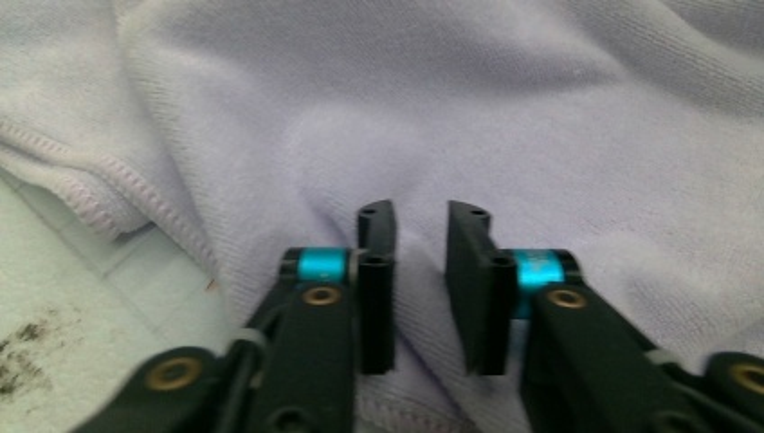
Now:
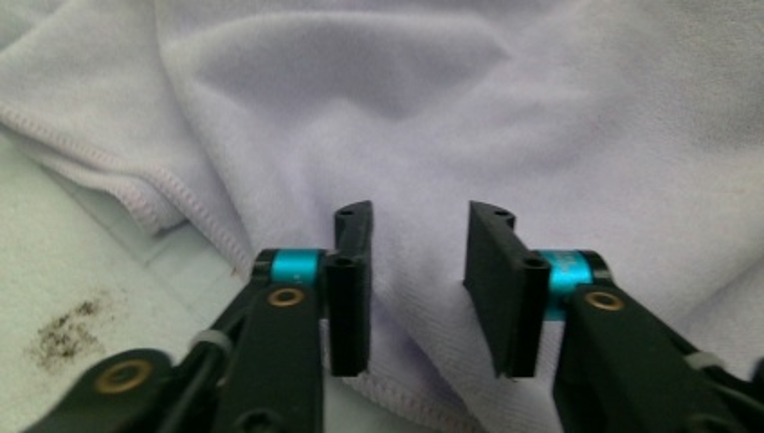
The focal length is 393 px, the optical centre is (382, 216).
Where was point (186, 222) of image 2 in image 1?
[151, 226]
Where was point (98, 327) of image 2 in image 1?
[43, 356]
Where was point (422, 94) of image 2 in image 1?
[433, 68]
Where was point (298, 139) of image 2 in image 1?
[285, 123]
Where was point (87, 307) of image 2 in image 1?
[31, 331]
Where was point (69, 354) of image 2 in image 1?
[7, 390]
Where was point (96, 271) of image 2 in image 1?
[43, 285]
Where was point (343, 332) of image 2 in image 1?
on the gripper
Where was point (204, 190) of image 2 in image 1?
[171, 187]
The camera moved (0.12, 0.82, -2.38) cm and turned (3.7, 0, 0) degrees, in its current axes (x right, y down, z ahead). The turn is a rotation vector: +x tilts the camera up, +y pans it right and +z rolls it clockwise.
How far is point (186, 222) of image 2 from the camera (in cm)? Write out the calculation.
In image 1: (151, 226)
Lens distortion: small
Corrected for the turn = (151, 226) rotated by (-3.7, 0, 0) degrees = (150, 251)
Shift in x = 150 - 186 = -36 px
Pixels from centre = 150 - 382 = -232 px
Depth = (focal length · move right - pixels from centre · move ahead) / shift = (393 · 0.12 - (-232) · (-2.38)) / (-36) = (47.16 - 552.16) / (-36) = -505 / (-36) = 14.0 cm
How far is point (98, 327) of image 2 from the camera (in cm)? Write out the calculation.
In image 1: (43, 356)
Lens distortion: small
Corrected for the turn = (43, 356) rotated by (-3.7, 0, 0) degrees = (34, 385)
Shift in x = 34 - 98 = -64 px
Pixels from centre = 34 - 382 = -348 px
Depth = (focal length · move right - pixels from centre · move ahead) / shift = (393 · 0.12 - (-348) · (-2.38)) / (-64) = (47.16 - 828.24) / (-64) = -781.08 / (-64) = 12.2 cm
